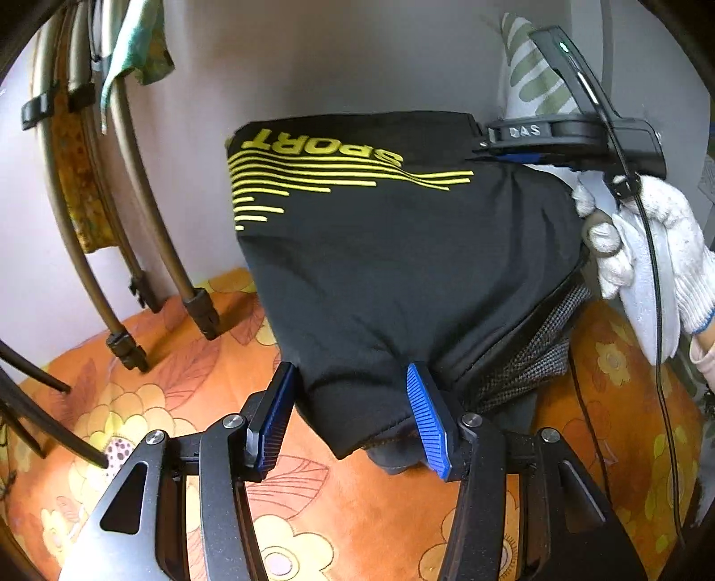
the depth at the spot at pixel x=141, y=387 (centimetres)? 17.6 cm.
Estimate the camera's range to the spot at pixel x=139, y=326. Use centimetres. 22.1 cm.
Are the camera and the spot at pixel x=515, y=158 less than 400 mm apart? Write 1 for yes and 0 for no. 1
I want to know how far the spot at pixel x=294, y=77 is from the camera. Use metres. 0.195 m.
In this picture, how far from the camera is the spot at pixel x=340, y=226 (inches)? 6.1 in.
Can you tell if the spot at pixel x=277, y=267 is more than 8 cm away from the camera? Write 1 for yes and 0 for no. 1
